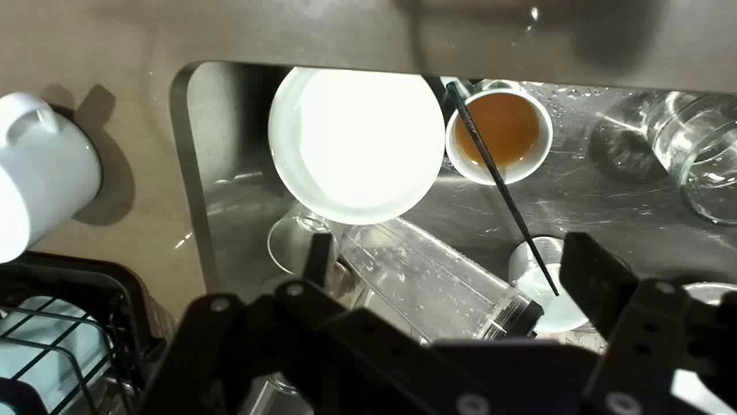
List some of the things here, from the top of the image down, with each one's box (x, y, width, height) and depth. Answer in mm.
metal sink: [172, 62, 565, 239], 432 mm
white bowl: [268, 67, 177, 158], 415 mm
white cup: [441, 77, 112, 109], 385 mm
black chopstick: [446, 82, 113, 214], 346 mm
white mug: [0, 92, 102, 171], 258 mm
clear drinking glass: [646, 92, 91, 133], 328 mm
clear drinking glass: [267, 204, 71, 71], 485 mm
clear plastic container: [340, 218, 201, 123], 395 mm
black dish rack: [0, 252, 165, 163], 349 mm

